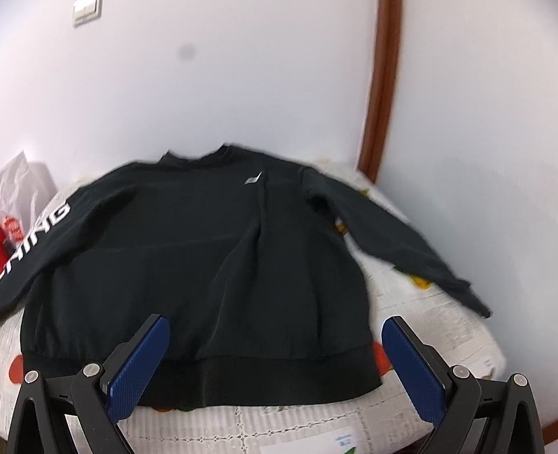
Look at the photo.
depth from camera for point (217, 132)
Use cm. About 62.2 centimetres.
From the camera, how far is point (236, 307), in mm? 293 millimetres.
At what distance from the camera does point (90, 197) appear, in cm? Somewhere near 47.6 centimetres.
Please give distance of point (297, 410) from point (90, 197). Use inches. It comes to 23.7 inches.
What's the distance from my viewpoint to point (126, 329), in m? Estimated at 0.260 metres.
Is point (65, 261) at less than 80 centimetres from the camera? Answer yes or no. yes
